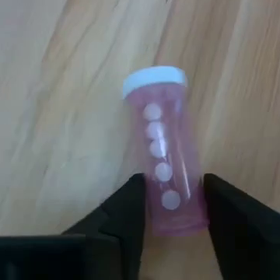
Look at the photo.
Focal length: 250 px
In the tool frame, the pink bottle @ (165, 159) is offset from the fingertips by 0.2 in to the left, 0.6 in up and 0.3 in back.
